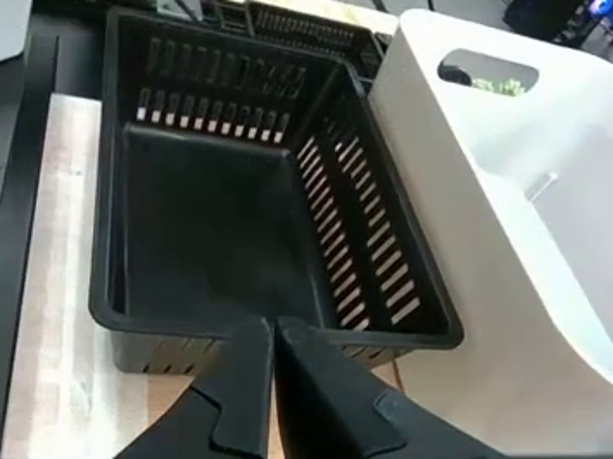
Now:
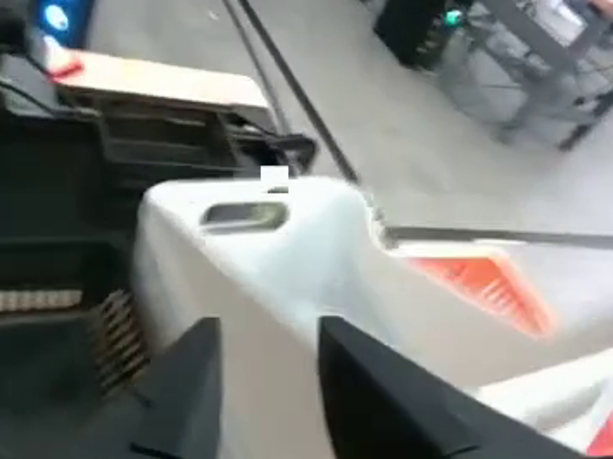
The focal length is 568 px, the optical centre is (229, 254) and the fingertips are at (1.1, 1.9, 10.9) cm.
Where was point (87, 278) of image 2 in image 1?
[301, 105]
